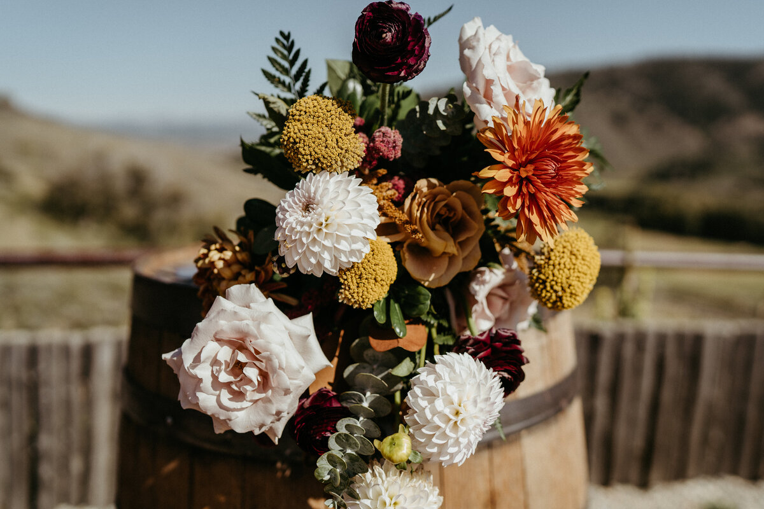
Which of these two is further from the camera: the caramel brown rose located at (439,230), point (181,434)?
point (181,434)

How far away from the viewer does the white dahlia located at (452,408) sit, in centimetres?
48.6

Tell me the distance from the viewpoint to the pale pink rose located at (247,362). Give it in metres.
0.482

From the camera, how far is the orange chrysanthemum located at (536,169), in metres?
0.515

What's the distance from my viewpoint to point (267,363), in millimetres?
474

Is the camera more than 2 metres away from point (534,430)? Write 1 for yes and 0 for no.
0

